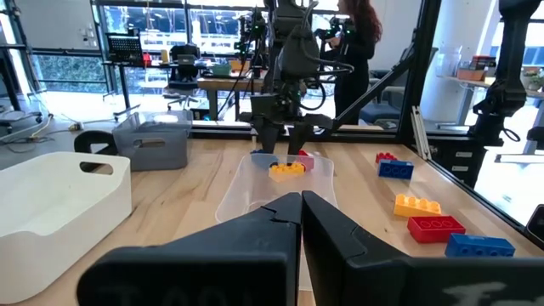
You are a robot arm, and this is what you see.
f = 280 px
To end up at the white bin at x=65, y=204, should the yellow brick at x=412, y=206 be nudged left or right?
Left.
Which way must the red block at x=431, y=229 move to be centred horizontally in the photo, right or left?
Left.
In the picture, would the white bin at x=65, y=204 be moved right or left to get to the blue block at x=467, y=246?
Right.
